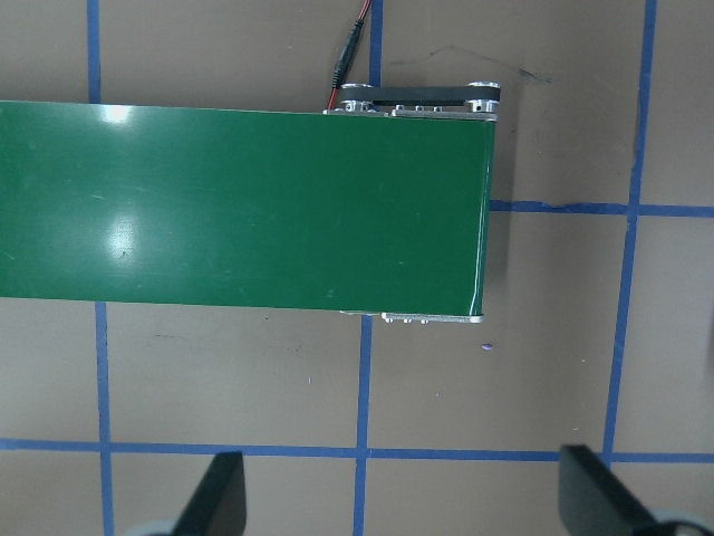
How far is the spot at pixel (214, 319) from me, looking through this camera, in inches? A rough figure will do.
19 inches

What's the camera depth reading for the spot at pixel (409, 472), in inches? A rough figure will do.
20 inches

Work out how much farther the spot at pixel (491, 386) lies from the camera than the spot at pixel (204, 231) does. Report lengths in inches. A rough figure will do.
4 inches

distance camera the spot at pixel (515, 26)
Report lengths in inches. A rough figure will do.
18 inches

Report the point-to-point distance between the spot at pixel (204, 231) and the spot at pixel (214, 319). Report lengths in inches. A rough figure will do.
4 inches

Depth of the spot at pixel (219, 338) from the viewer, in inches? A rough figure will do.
19 inches

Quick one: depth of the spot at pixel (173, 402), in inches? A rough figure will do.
19 inches

